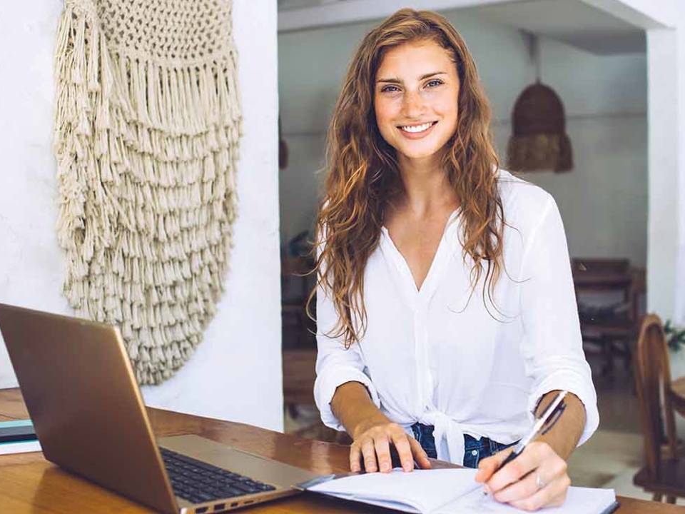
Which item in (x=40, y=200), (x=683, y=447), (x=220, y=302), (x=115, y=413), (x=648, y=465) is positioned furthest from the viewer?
(x=683, y=447)

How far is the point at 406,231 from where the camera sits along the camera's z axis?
5.73ft

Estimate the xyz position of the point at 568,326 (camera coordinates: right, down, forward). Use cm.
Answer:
(35, 11, 152)

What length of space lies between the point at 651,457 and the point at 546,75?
683 cm

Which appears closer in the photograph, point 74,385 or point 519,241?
point 74,385

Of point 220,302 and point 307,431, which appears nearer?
point 220,302

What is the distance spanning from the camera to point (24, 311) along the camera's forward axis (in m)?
1.22

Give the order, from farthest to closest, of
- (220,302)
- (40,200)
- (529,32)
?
(529,32), (220,302), (40,200)

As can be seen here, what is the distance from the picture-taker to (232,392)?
7.67ft

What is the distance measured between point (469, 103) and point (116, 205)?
0.73m

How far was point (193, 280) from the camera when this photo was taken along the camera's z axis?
2.19 metres

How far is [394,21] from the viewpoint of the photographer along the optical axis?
5.52 ft

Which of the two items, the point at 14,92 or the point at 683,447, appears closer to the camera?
the point at 14,92

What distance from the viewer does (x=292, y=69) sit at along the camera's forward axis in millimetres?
9298

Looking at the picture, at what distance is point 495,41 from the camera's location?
351 inches

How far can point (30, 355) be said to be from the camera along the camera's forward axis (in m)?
1.25

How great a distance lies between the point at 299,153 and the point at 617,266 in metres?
3.55

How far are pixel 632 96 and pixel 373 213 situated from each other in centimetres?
835

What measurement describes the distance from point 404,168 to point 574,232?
333 inches

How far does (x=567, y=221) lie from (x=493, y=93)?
65.5 inches

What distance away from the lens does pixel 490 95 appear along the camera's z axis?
893cm

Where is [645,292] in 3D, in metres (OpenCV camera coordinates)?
(2.72, 0.32, 8.69)

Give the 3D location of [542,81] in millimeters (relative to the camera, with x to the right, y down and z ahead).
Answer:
(1938, -1697, 9403)
